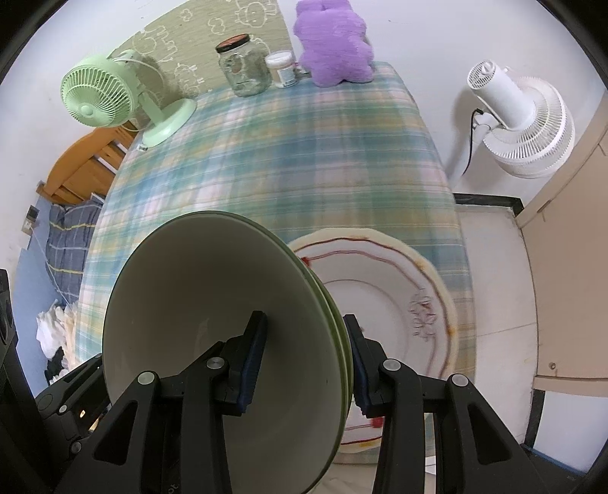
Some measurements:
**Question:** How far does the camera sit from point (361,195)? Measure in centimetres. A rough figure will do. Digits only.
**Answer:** 27

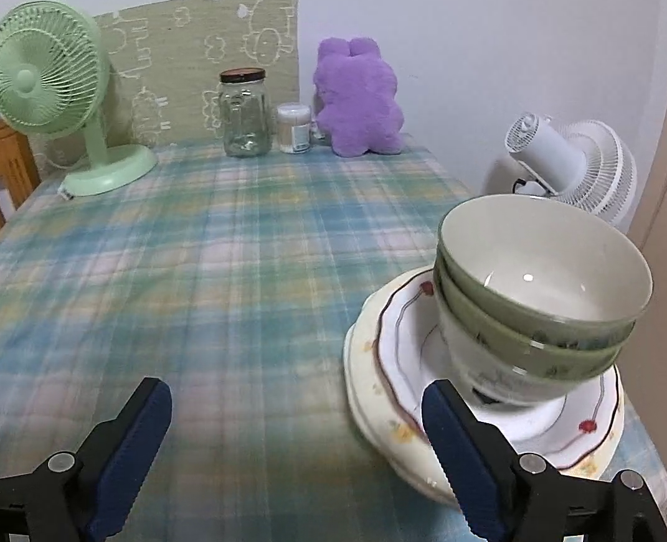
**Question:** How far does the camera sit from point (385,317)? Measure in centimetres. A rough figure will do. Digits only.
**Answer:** 25

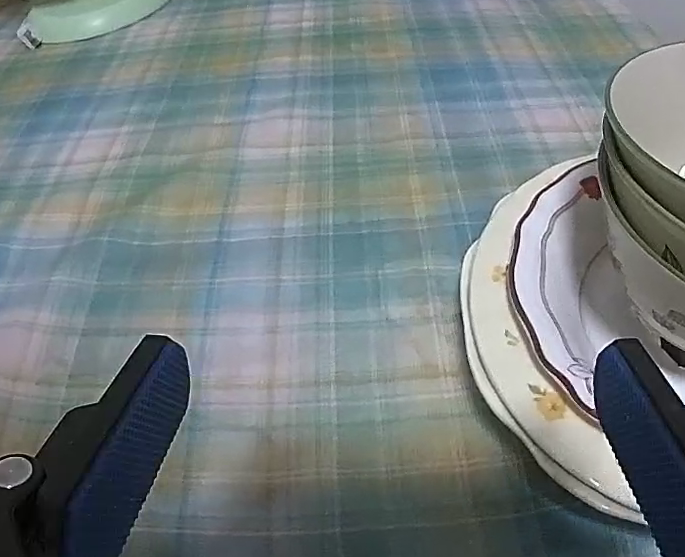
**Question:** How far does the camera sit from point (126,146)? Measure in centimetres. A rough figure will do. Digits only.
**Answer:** 41

